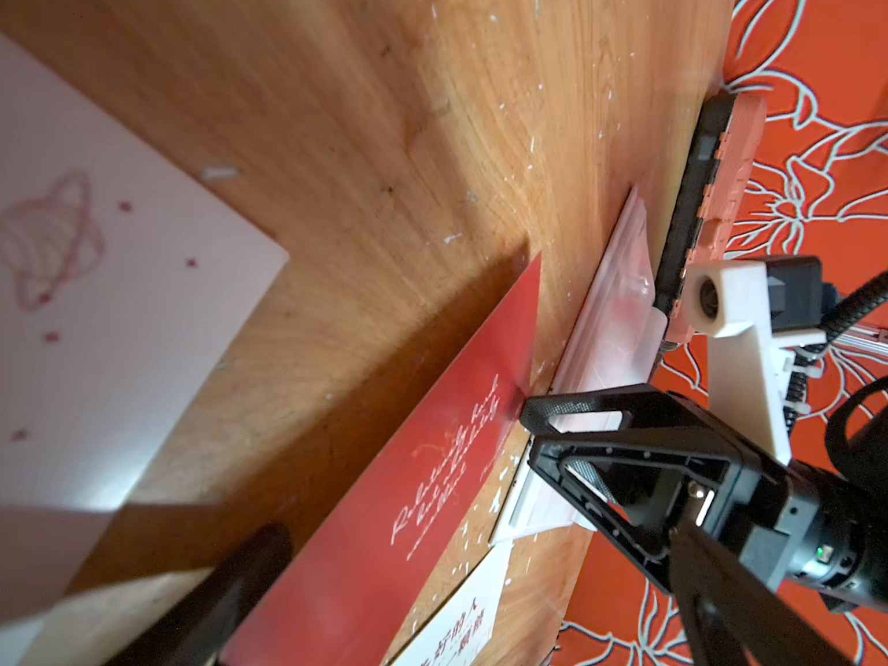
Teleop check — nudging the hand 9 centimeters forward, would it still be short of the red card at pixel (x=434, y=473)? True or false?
false
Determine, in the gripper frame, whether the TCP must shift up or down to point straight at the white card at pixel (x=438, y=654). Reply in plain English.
In the tool frame, pointing straight at the white card at pixel (x=438, y=654) requires the gripper to move down.
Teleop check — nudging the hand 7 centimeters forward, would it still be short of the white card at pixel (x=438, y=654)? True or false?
false
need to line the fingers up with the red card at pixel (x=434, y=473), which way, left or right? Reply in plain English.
With the gripper as reference, the red card at pixel (x=434, y=473) sits to the left.
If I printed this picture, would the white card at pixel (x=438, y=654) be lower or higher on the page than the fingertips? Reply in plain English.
In the picture, the white card at pixel (x=438, y=654) appears lower than the fingertips.
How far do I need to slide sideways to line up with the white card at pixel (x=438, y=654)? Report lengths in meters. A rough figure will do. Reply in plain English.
To be in line with the white card at pixel (x=438, y=654), the fingertips should slide 0.02 meters to the left.
